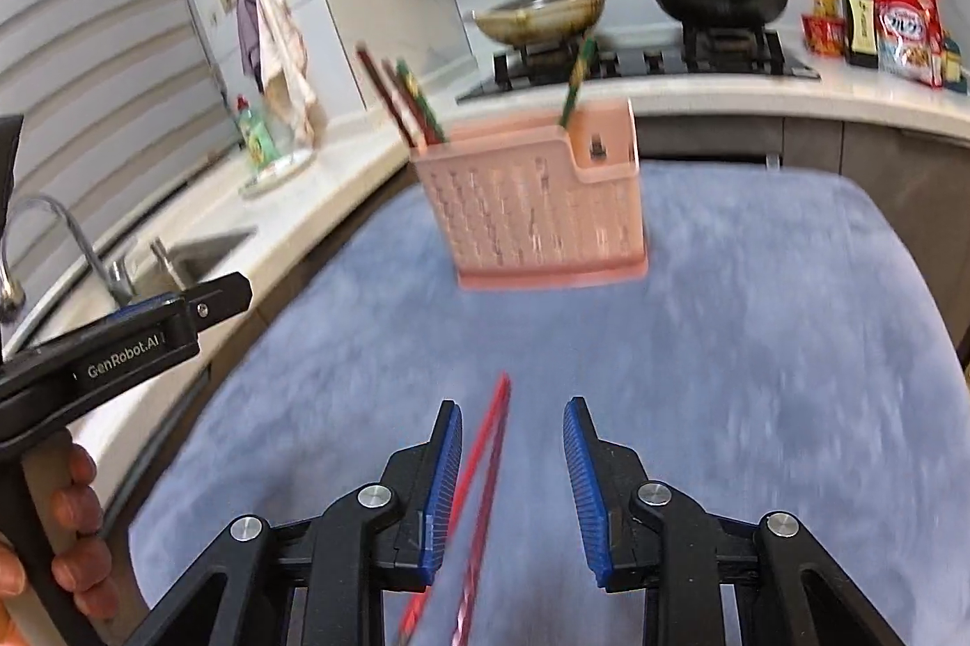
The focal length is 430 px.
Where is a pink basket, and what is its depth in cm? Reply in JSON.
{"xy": [530, 211], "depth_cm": 35.0}
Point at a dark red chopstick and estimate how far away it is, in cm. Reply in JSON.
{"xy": [363, 55], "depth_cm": 27.6}
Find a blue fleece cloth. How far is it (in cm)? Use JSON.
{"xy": [778, 366], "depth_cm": 26.5}
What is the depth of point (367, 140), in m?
0.822
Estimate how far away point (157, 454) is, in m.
0.344
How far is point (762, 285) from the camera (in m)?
0.328
